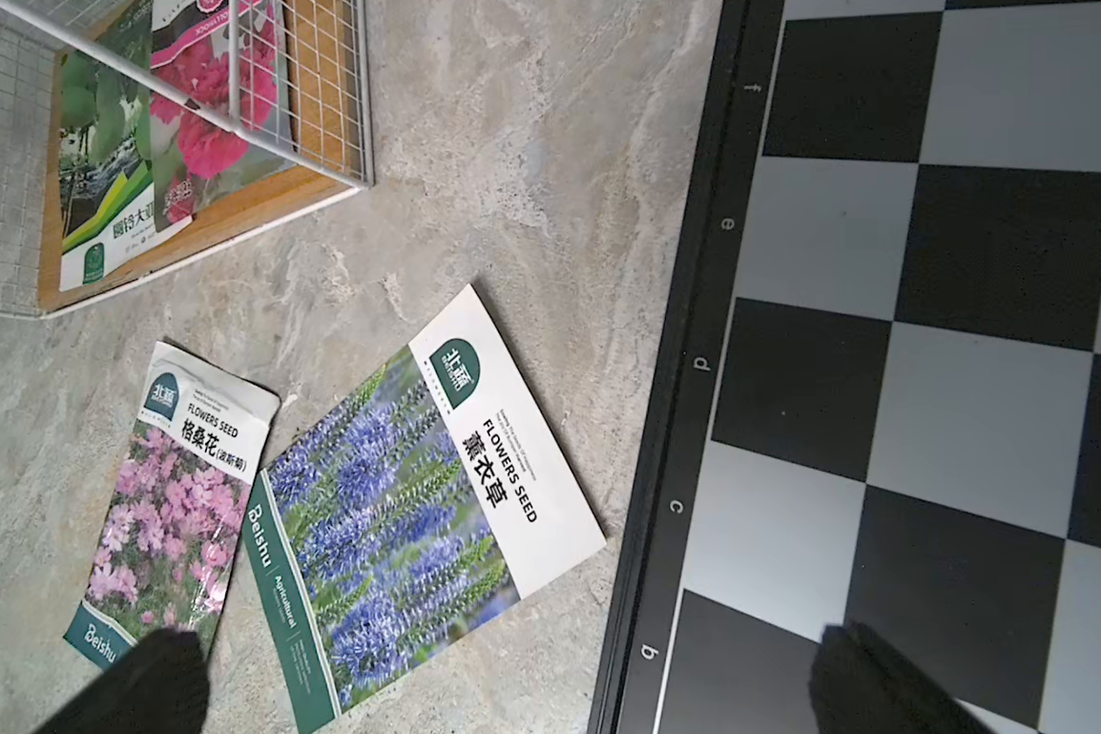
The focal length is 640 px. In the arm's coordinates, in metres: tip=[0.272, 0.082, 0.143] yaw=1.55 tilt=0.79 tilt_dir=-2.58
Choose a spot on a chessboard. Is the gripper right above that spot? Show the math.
Chessboard: at (1024, 411)
Spot straight below the gripper: (677, 541)
Error right in the image ≈ 0.083 m
Error up in the image ≈ 0.036 m
Image right, in the arm's axes = (cos(yaw), sin(yaw)) = (cos(1.55), sin(1.55)) = (0.021, 1.000)
Image up, in the arm's axes = (-sin(yaw), cos(yaw)) = (-1.000, 0.021)
Move = error right * image right + error up * image up = 0.083 * (0.021, 1.000) + 0.036 * (-1.000, 0.021) = (-0.034, 0.084) m
Target = tip + move = (0.272, 0.082) + (-0.034, 0.084) = (0.238, 0.166) m
Length of the move = sqrt((-0.034)^2 + 0.084^2) = 0.091 m
Lined up (within 0.02 m)? 0.091 >= 0.02, so no
